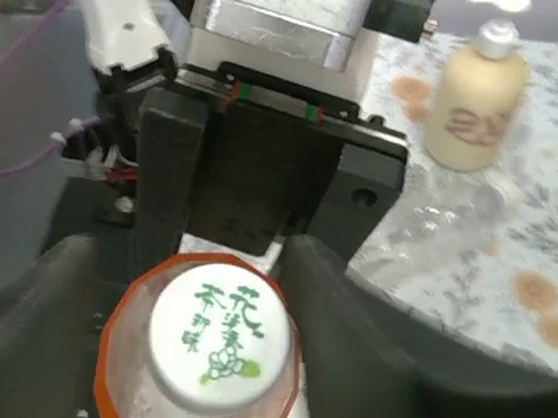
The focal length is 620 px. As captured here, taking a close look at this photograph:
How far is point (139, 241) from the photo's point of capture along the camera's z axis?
0.727 ft

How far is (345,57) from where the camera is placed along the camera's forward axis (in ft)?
0.51

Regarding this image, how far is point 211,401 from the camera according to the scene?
0.400ft

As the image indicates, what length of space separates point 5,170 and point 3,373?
65.0 centimetres

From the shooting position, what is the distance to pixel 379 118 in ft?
0.71

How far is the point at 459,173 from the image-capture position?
2.206 ft

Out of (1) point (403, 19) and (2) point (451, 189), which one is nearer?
(1) point (403, 19)

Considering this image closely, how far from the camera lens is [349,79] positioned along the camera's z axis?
199 mm

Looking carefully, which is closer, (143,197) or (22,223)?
(143,197)

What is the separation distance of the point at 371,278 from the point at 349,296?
0.49 meters

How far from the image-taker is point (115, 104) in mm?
554

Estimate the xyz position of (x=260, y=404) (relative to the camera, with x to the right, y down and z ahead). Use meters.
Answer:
(-0.004, 0.039, 0.127)

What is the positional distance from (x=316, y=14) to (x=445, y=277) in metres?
0.48

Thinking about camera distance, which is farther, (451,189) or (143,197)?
(451,189)

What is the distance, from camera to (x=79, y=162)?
2.190 ft

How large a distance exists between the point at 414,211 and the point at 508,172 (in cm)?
11.8

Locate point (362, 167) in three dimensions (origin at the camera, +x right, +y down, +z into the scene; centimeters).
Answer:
(2.5, -1.3, 19.7)
